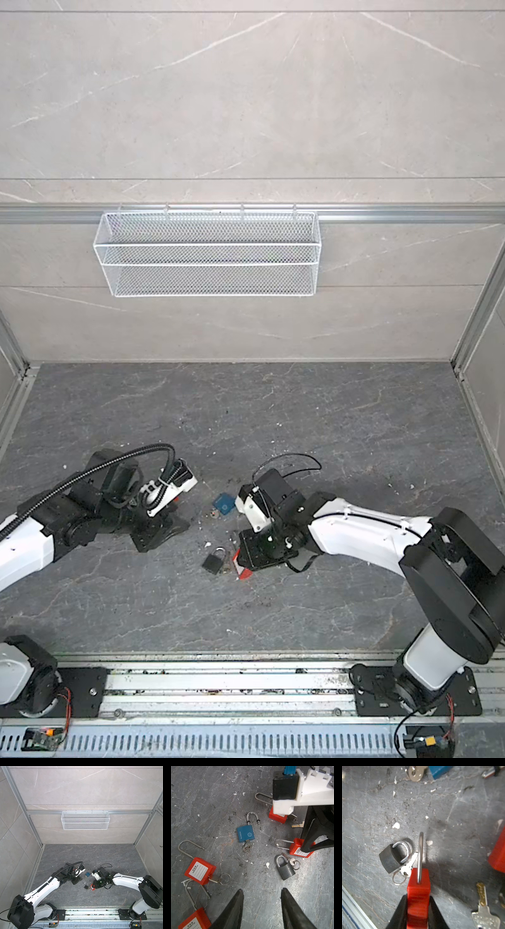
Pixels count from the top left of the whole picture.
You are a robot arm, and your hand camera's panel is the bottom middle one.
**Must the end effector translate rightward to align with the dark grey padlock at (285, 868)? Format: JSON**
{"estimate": true}

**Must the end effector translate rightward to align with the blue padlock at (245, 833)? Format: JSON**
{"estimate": false}

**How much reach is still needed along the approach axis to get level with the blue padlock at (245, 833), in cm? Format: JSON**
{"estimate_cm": 14.6}

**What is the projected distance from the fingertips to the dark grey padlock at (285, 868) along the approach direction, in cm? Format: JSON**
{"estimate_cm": 9.9}

